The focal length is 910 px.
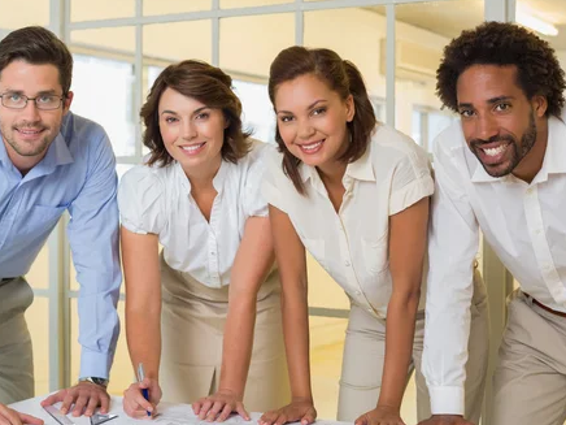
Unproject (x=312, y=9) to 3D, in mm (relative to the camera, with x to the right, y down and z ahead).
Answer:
(96, -665, 3008)

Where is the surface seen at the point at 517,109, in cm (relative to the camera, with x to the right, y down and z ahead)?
(52, -23, 203)

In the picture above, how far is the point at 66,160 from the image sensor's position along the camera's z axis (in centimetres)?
254

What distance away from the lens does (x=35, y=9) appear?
390 centimetres

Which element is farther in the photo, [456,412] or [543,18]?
[543,18]

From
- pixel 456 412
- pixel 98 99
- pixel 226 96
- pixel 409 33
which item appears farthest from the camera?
pixel 98 99

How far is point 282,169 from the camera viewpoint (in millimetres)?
2335

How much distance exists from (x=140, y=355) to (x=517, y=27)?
4.15 feet

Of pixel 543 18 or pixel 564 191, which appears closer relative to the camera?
pixel 564 191

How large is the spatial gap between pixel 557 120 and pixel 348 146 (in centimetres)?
49

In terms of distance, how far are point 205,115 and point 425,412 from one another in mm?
1005

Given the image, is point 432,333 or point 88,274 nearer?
point 432,333

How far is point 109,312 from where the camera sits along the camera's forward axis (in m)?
2.47

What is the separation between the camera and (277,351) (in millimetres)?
2729

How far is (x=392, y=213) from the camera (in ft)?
7.22

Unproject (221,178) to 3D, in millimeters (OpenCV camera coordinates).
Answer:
(-169, -93, 2505)

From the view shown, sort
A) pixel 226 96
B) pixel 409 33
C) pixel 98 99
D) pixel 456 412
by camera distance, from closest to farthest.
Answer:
pixel 456 412 < pixel 226 96 < pixel 409 33 < pixel 98 99

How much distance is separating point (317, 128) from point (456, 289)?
0.50 m

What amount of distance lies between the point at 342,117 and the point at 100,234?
2.54 feet

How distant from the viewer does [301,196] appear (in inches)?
90.6

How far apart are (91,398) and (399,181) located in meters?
0.89

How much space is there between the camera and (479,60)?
6.71ft

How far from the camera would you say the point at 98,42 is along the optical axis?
3482 millimetres
